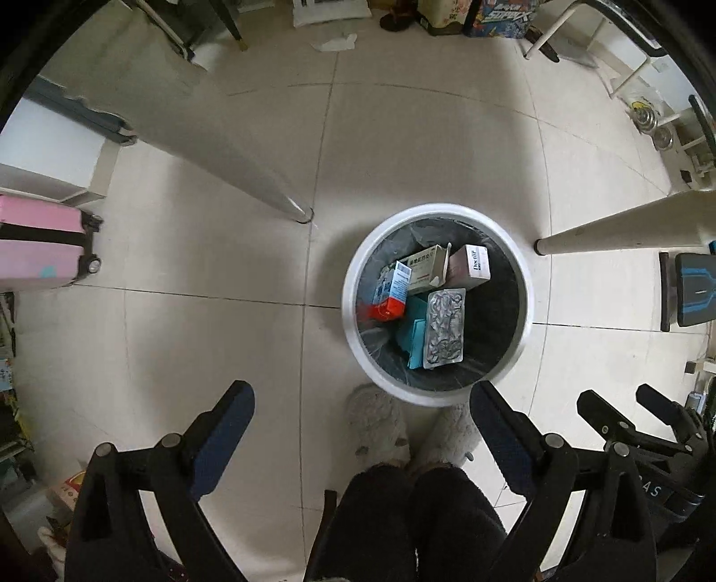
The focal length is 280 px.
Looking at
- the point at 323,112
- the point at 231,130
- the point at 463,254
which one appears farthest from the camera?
the point at 323,112

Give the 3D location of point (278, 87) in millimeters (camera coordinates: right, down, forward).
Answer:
(-222, -587, 551)

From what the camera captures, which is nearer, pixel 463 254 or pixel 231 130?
pixel 231 130

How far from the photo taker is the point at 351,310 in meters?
0.337

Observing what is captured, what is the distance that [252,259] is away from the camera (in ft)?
1.886

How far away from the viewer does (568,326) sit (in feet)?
1.898

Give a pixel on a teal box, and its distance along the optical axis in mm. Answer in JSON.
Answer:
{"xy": [414, 334], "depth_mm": 379}

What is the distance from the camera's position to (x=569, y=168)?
551 mm

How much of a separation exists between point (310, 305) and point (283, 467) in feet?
1.406

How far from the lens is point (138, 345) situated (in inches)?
23.21

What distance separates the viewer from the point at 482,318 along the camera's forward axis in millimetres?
392

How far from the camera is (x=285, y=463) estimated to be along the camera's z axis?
602 millimetres

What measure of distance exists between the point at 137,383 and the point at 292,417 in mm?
510

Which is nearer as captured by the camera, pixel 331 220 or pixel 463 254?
pixel 463 254

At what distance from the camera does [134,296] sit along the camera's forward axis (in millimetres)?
583

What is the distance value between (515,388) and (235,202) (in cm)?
82.0

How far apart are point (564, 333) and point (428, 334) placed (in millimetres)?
497

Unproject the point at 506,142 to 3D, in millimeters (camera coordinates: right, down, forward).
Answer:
(382, -423, 552)
